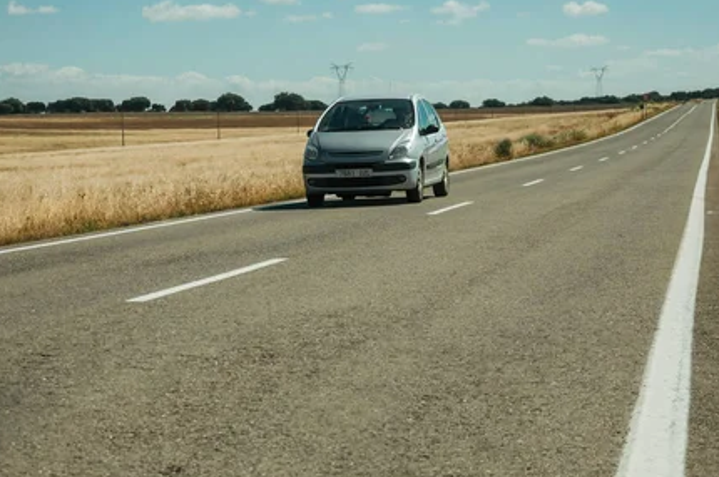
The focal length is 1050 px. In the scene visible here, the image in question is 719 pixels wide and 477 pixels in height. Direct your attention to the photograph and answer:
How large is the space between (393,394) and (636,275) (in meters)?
4.76

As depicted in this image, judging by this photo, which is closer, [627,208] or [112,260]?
[112,260]

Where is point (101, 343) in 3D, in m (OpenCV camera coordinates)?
(-1.50, 0.61, 6.04)

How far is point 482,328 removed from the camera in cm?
666

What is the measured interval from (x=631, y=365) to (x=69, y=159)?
49.8 m

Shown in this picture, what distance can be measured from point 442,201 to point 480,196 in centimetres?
118

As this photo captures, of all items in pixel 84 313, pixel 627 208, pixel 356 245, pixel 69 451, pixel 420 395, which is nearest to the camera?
pixel 69 451

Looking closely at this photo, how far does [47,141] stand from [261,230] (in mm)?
69379

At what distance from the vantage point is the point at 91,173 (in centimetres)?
4057

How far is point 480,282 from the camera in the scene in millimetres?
8661

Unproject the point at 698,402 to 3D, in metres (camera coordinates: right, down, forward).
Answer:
(1.58, 0.77, 4.99)

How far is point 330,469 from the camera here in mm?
3900

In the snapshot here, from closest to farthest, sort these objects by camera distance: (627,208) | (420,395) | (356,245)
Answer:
(420,395), (356,245), (627,208)

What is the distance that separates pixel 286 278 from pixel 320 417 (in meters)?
4.28

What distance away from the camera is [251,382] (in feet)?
17.0

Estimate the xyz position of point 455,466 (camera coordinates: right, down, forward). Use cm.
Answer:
(36, 86, 397)

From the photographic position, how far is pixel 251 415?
181 inches

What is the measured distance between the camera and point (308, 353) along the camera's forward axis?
5.86m

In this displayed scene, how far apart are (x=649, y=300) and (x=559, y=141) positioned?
1788 inches

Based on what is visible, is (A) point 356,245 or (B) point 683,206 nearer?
(A) point 356,245

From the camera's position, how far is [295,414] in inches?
182

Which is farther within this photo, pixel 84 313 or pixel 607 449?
pixel 84 313

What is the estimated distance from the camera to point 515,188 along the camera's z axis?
21.2 metres
